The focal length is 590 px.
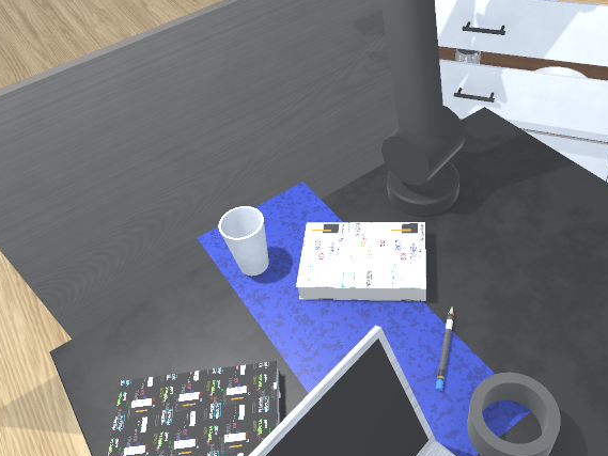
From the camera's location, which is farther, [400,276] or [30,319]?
[30,319]

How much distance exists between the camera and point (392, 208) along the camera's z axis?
0.997 meters

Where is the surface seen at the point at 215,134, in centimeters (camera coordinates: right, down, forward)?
(-17.2, -18.3, 115.3)

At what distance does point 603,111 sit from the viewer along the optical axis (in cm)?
144.6

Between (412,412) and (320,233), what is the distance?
0.348 m

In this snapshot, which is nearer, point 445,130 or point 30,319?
point 445,130

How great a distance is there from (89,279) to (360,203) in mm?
572

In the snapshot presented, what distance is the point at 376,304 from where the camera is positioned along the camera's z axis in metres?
0.869

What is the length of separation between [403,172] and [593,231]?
315 mm

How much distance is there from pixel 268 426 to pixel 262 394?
0.148ft

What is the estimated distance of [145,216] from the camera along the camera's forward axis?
117.9cm

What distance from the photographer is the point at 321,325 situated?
0.859 meters

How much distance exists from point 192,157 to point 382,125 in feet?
1.600

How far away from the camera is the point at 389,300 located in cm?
87.1

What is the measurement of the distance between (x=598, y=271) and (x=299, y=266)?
0.449 metres

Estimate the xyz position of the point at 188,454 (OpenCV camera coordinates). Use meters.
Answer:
(-0.141, 0.277, 0.731)

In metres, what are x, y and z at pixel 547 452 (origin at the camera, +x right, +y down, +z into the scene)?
(0.282, 0.260, 0.666)

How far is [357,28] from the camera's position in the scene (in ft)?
3.907

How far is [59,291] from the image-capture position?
117.1cm

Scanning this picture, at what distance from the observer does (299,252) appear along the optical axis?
95.9cm
